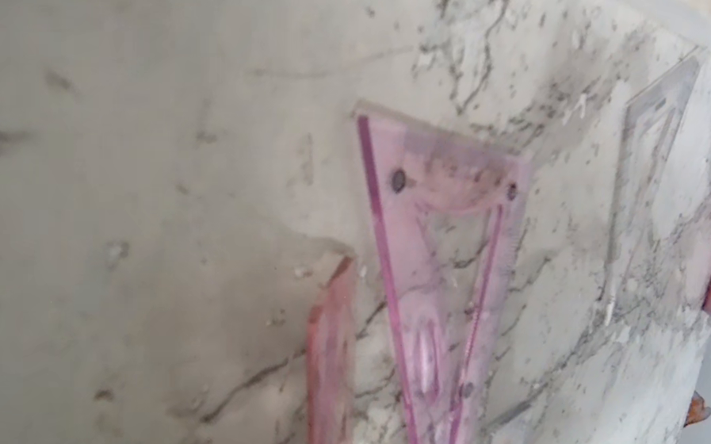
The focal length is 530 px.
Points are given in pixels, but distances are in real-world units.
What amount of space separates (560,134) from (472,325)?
0.058 metres

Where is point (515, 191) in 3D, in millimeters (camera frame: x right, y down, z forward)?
(41, -7, 142)

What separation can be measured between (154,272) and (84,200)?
1.3 centimetres

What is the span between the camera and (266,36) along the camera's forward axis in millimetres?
75

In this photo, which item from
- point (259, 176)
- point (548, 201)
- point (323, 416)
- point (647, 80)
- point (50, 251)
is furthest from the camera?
point (647, 80)

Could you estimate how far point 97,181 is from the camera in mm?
62

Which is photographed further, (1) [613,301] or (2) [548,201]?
(1) [613,301]

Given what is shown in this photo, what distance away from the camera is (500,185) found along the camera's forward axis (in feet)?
0.442

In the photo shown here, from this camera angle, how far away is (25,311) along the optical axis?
0.191 ft

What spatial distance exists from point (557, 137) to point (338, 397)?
95mm

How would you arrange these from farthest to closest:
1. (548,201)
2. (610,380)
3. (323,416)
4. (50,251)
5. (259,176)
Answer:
(610,380), (548,201), (323,416), (259,176), (50,251)

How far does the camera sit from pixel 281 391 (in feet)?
0.300

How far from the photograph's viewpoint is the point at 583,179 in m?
0.176

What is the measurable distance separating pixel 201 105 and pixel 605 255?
0.184 meters

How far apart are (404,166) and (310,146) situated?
0.026 m

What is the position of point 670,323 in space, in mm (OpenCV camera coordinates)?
(195, 61, 337)

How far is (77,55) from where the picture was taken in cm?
5.8

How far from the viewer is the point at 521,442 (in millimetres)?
183

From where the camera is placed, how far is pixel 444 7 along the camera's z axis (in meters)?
0.104

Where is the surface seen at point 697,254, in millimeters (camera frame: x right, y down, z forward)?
(219, 21, 352)

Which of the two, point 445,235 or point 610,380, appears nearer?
point 445,235

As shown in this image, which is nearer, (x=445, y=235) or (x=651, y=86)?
(x=445, y=235)

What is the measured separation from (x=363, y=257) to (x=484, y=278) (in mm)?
50
